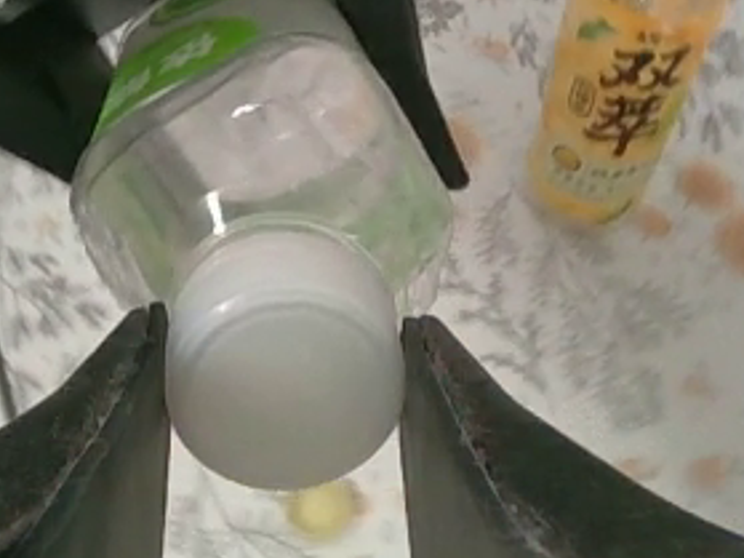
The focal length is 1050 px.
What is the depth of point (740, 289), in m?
0.526
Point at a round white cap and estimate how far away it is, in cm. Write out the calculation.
Location: (278, 356)
Endpoints: (285, 222), (285, 489)
Size in pixels = 489 - 222 = 267 px
Actual size ≈ 3.7 cm
Distance = focal length × actual size / size in pixels = 1050 × 3.7 / 267 = 14.6 cm
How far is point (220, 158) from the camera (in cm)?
17.2
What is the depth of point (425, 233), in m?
0.186
